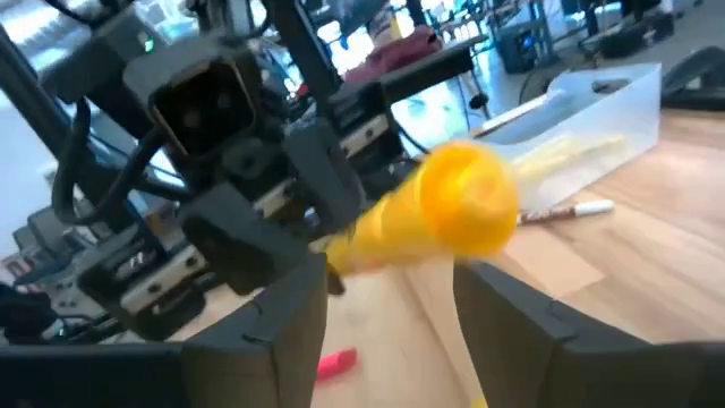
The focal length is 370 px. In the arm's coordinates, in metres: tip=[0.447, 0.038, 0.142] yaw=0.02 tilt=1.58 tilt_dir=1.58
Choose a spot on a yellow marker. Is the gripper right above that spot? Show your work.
Yellow marker: at (446, 215)
Spot straight below the gripper: (394, 268)
Error right in the picture ≈ 0.019 m
Error up in the picture ≈ -0.017 m (measured in the arm's xy plane; from this camera angle, the point appears above the landing spot)
Picture right, in the arm's axes = (cos(yaw), sin(yaw)) = (cos(0.02), sin(0.02)) = (1.000, 0.020)
Picture up, in the arm's axes = (-sin(yaw), cos(yaw)) = (-0.020, 1.000)
Move = error right × picture right + error up × picture up = 0.019 × (1.000, 0.020) + (-0.017) × (-0.020, 1.000) = (0.019, -0.017) m
New position = tip + move = (0.447, 0.038) + (0.019, -0.017) = (0.466, 0.021) m
Distance to move = √(0.019² + (-0.017)²) = 0.025 m
Lined up (within 0.02 m)? 0.025 ≥ 0.02, so no
